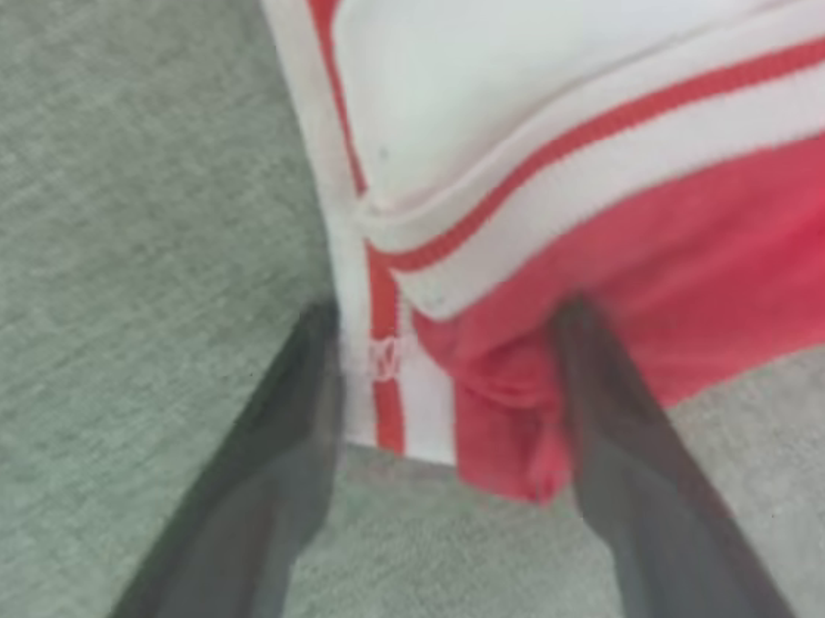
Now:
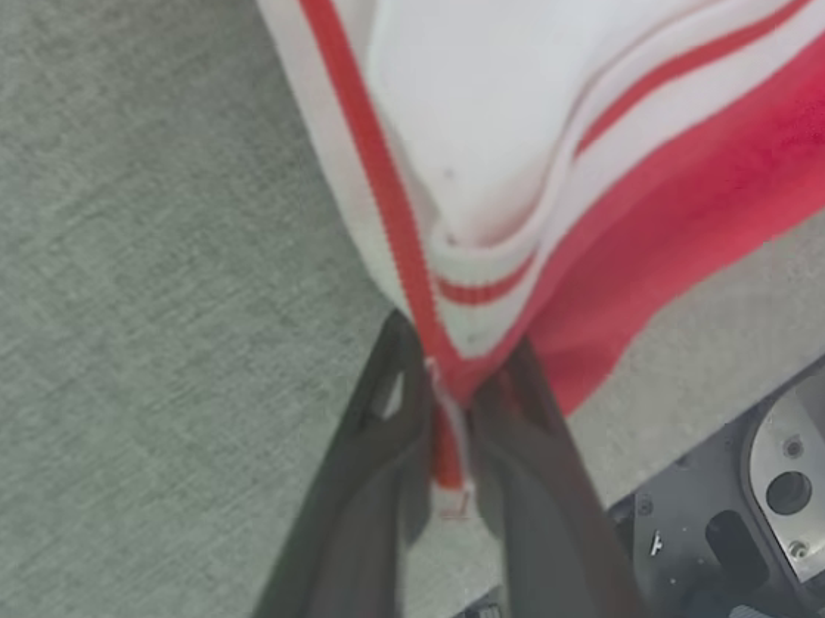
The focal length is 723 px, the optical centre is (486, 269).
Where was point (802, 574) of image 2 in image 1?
out of view
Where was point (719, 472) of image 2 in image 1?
hidden
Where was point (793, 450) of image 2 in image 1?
out of view
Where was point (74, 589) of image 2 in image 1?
out of view
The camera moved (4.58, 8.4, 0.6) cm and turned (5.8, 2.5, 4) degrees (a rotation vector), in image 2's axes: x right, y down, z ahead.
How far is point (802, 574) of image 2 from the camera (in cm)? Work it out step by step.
Match in image 1: out of view, so can't triangulate
Depth ≈ 42.2 cm
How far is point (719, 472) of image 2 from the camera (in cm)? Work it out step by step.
Match in image 1: hidden, so can't triangulate
Depth ≈ 41.9 cm
